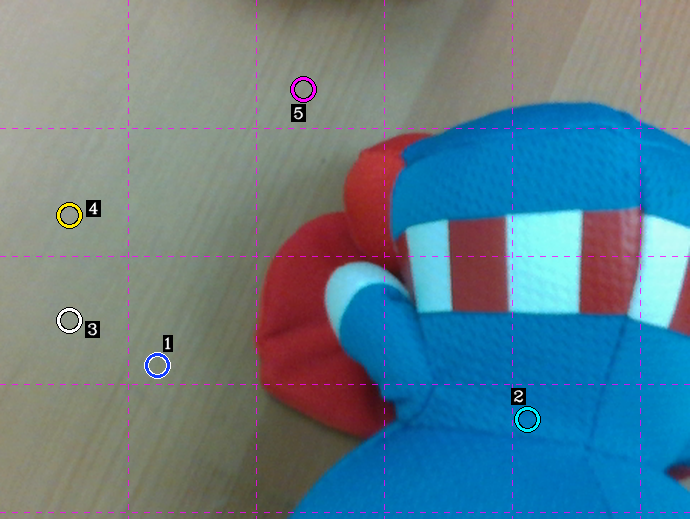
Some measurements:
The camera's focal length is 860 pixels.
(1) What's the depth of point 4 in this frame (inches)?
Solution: 8.5 inches
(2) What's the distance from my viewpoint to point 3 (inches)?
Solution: 8.3 inches
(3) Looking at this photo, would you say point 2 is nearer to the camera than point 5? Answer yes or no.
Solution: yes
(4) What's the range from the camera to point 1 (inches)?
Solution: 8.4 inches
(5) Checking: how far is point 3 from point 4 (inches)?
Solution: 1.0 inches
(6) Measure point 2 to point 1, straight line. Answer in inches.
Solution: 3.9 inches
